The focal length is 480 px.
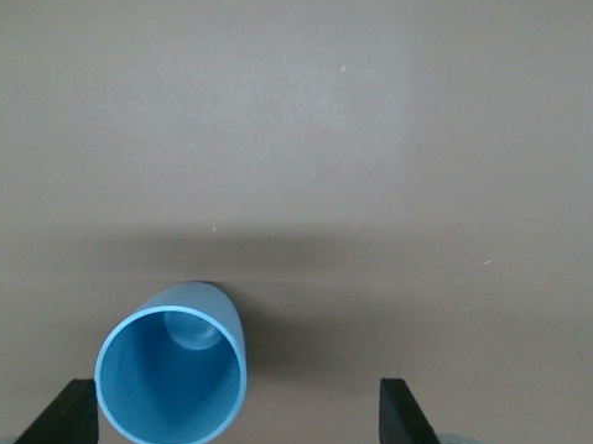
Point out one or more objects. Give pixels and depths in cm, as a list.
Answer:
- blue cup [171,384]: 31.8 cm

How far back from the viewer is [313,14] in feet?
1.071

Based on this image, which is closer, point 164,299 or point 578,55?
point 164,299

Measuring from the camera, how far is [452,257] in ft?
1.184

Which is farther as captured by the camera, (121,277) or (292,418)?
(292,418)

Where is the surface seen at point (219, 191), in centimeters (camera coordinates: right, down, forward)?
(-5.5, -2.2, 34.0)

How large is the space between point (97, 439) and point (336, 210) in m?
0.232

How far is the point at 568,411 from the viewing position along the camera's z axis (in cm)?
38.5

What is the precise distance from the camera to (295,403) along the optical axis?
0.368m

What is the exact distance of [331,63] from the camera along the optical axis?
333mm

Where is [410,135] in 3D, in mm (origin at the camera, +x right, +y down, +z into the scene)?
(81, -62, 345)

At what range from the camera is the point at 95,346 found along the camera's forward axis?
1.144ft

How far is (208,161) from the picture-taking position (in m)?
0.336

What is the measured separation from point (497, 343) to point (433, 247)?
90 mm

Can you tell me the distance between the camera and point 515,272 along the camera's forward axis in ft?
1.202

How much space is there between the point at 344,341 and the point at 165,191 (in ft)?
0.568

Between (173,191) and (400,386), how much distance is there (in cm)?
23.7

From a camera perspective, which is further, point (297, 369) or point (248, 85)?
point (297, 369)
